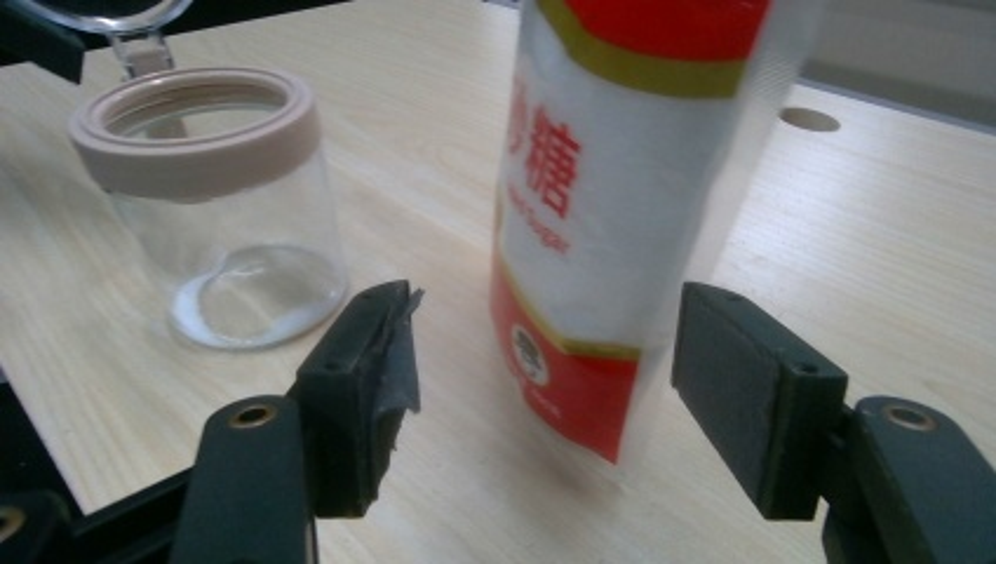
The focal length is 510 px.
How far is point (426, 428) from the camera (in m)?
0.193
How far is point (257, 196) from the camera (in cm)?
17.4
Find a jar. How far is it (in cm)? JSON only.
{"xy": [198, 139], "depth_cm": 15.6}
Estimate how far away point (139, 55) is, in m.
0.199
